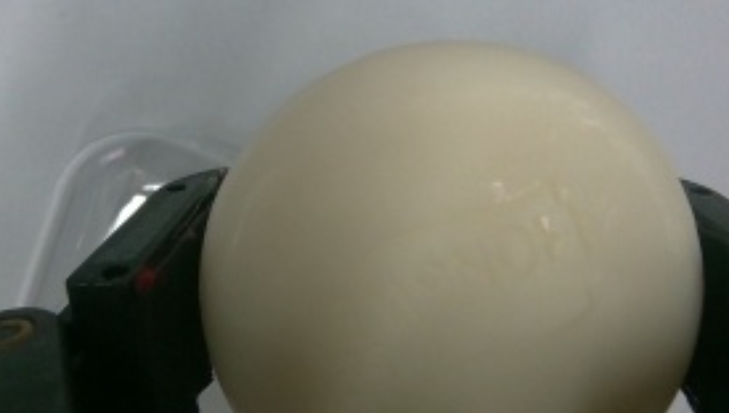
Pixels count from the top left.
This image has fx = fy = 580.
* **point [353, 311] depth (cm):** 7.0
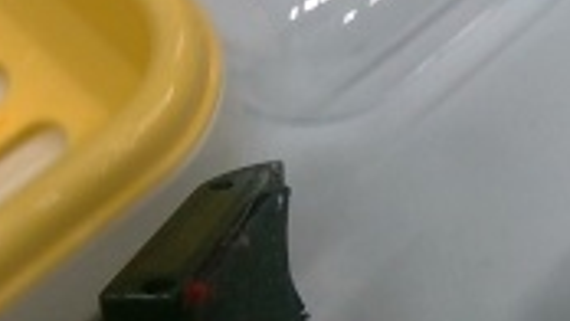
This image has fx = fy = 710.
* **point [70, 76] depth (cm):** 13.4
